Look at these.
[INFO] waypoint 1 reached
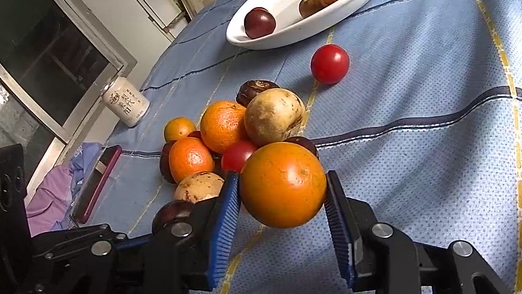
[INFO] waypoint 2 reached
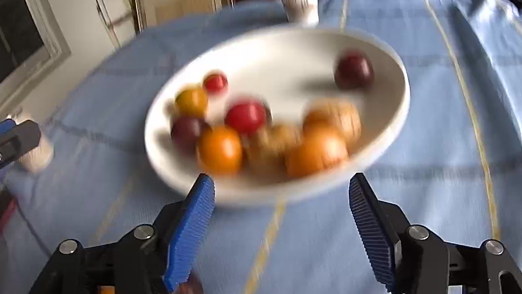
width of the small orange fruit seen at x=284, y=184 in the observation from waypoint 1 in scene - 0.036 meters
